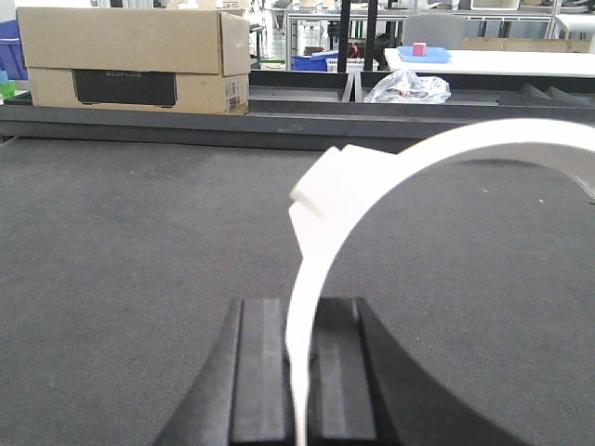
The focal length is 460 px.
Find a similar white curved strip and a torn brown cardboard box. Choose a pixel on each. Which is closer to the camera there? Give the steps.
Similar white curved strip: at (351, 177), depth ≈ 12.6 cm
Torn brown cardboard box: at (108, 58), depth ≈ 104.1 cm
Depths: 12.6 < 104.1
Closer: similar white curved strip
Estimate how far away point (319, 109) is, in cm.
129.9
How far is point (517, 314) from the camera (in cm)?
56.5
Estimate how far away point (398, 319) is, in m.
0.559
